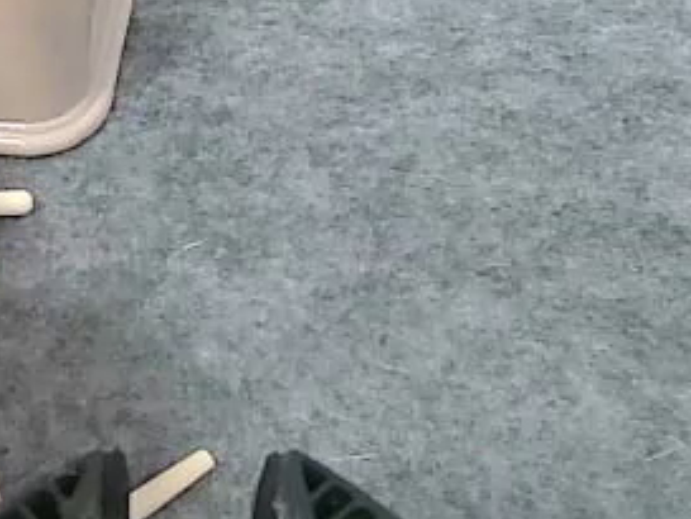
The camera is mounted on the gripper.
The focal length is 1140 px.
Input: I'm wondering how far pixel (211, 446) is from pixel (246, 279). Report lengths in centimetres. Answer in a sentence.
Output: The vector from pixel (246, 279) to pixel (211, 446) has a length of 4.1 cm.
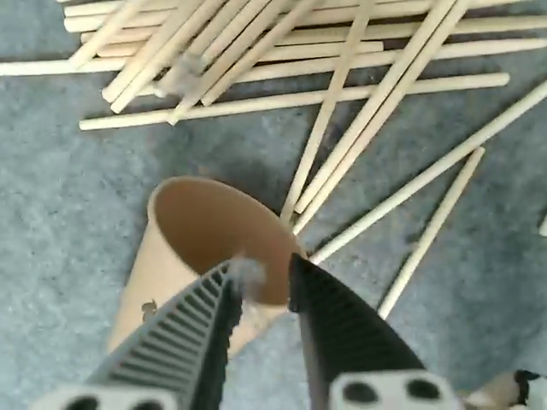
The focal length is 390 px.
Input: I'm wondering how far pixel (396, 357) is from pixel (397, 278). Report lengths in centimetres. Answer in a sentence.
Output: The vector from pixel (397, 278) to pixel (396, 357) has a length of 13.2 cm.
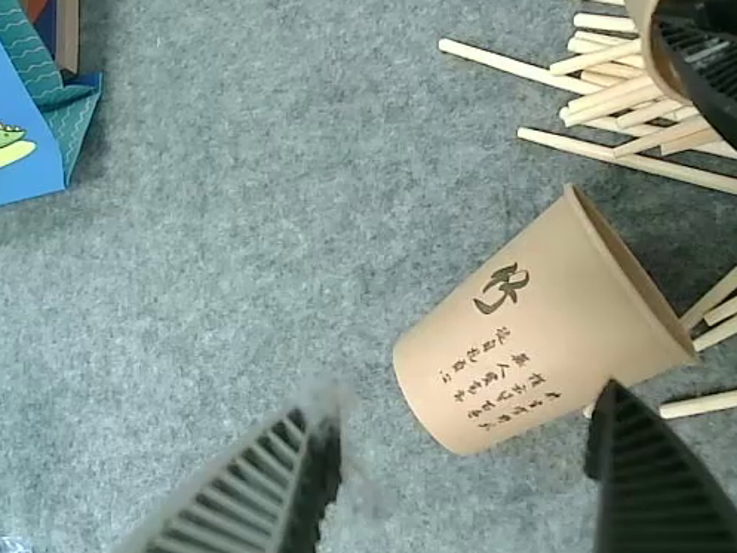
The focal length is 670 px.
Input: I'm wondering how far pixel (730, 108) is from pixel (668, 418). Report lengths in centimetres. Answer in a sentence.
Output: The vector from pixel (668, 418) to pixel (730, 108) has a length of 13.0 cm.
